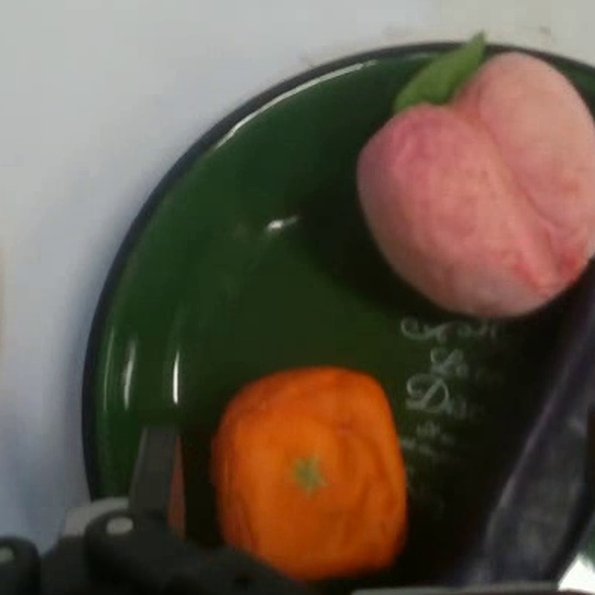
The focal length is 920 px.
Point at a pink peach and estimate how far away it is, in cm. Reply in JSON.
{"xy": [486, 188], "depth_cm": 25.1}
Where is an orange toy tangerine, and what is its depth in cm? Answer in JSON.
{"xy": [307, 462], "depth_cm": 24.2}
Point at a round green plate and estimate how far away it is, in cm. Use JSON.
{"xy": [249, 273], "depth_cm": 30.2}
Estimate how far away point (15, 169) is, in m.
0.318
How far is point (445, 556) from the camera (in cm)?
26.5
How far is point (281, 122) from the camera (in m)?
0.294
